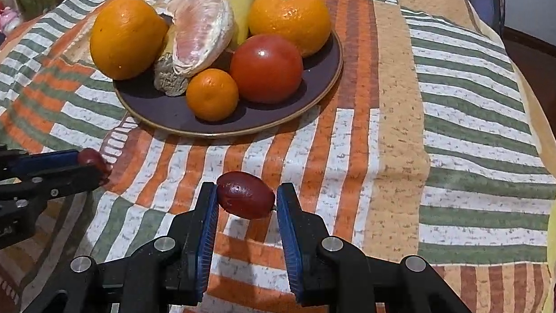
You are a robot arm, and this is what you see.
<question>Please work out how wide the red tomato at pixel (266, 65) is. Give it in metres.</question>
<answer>0.047 metres.</answer>
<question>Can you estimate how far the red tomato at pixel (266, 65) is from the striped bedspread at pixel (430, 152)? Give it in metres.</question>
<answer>0.119 metres.</answer>
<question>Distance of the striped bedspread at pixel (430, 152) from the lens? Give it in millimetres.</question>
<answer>146 millimetres.</answer>
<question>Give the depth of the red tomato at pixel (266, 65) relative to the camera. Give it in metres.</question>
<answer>0.168 metres.</answer>
